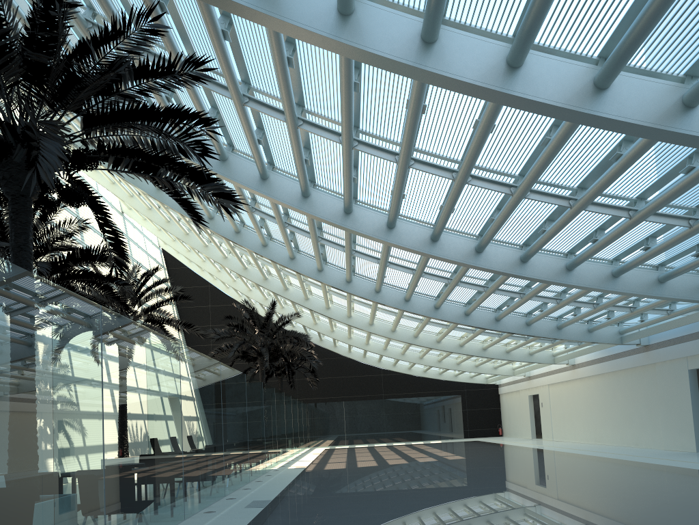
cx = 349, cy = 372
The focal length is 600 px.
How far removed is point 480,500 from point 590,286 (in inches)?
220

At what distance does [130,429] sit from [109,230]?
3509mm

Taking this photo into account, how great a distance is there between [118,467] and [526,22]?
20.0 feet

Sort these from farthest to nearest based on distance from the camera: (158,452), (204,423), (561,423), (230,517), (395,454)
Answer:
(561,423) → (395,454) → (204,423) → (230,517) → (158,452)

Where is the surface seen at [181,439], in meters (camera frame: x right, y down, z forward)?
(-2.50, 0.97, 8.83)

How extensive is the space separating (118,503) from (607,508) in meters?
6.23

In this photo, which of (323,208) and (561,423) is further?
(561,423)

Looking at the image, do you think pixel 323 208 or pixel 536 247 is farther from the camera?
pixel 323 208

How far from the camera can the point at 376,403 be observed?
35.7m

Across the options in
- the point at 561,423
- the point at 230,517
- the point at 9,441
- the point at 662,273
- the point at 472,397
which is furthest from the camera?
the point at 472,397

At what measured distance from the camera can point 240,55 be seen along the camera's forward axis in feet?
29.2

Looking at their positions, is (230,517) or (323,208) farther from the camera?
(323,208)

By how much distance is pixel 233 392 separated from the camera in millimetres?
13046

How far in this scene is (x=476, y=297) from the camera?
1701 cm

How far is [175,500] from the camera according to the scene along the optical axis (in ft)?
27.6

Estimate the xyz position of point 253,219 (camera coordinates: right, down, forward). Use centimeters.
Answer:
(-261, -419, 1620)

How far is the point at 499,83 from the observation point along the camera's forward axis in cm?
636

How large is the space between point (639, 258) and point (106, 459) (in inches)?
390

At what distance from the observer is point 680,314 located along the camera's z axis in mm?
15083

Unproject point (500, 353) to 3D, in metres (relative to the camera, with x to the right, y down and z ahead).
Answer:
(6.19, -0.81, 24.47)

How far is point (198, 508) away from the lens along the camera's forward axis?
962 centimetres

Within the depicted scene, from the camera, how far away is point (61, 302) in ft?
17.4

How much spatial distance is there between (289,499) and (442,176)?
627cm
